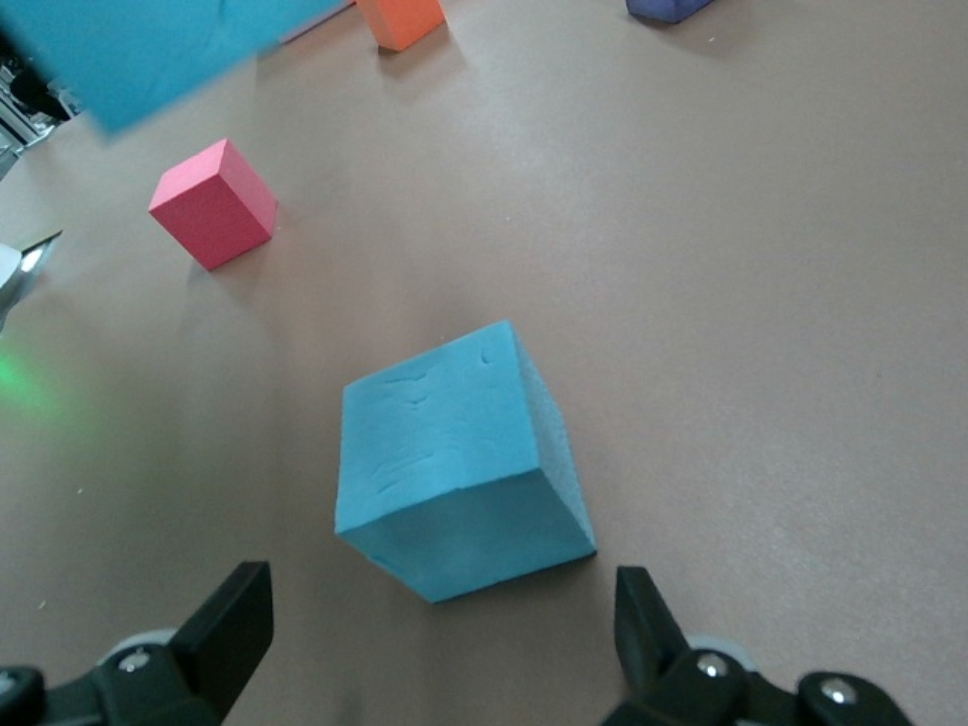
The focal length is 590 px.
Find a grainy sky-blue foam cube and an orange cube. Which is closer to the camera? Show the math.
Grainy sky-blue foam cube: pixel (459, 498), depth ≈ 16.2 cm
Orange cube: pixel (398, 23), depth ≈ 57.1 cm
Comparison: 16.2 < 57.1
Closer: grainy sky-blue foam cube
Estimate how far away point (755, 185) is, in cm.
27.5
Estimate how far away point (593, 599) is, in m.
0.187
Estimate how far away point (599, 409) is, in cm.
23.1
